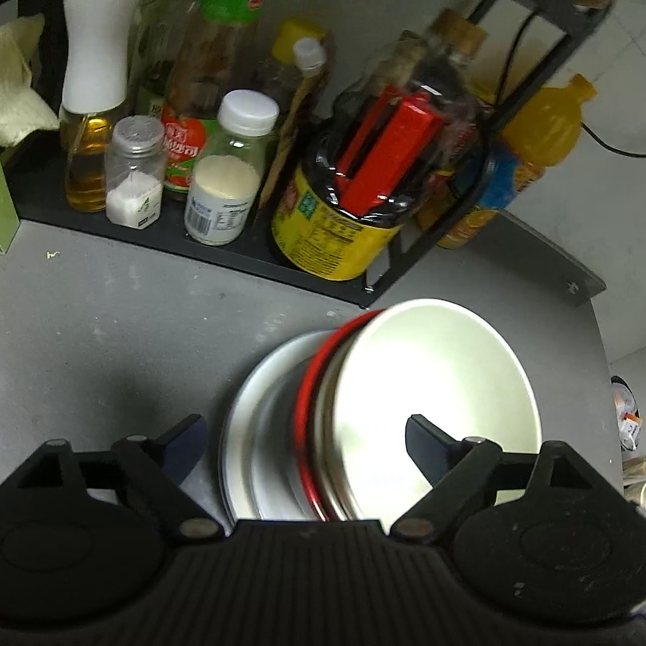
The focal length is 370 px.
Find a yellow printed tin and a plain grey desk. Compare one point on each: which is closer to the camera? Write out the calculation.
Yellow printed tin: at (325, 238), depth ≈ 27.0 cm
Plain grey desk: at (87, 323), depth ≈ 24.1 cm
Comparison: 24.1 < 27.0
Answer: plain grey desk
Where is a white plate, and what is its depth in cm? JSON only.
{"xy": [241, 422], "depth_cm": 22.5}
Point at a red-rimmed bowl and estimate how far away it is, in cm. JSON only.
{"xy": [306, 397], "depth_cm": 17.3}
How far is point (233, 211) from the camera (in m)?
0.267
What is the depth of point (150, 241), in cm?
27.7
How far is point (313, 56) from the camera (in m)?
0.186
